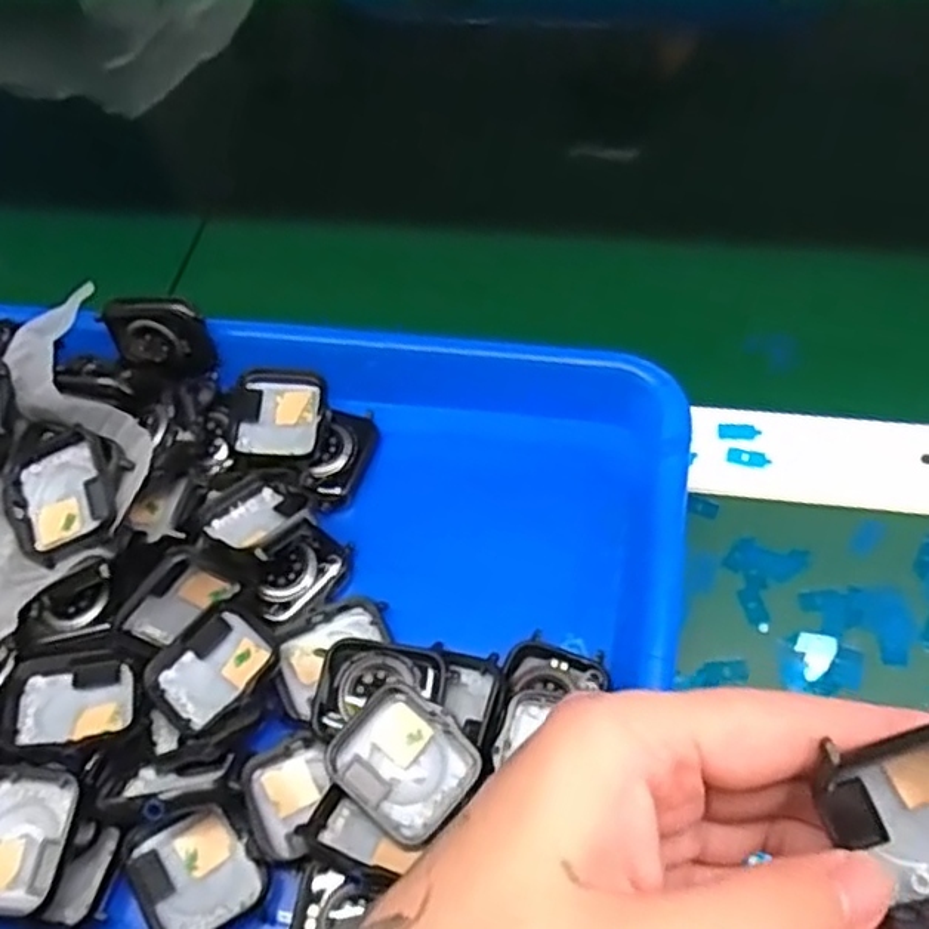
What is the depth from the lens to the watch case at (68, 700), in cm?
31.6
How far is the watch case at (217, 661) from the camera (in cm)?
32.3
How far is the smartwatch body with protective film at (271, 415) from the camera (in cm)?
37.3
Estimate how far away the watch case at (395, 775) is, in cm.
29.6
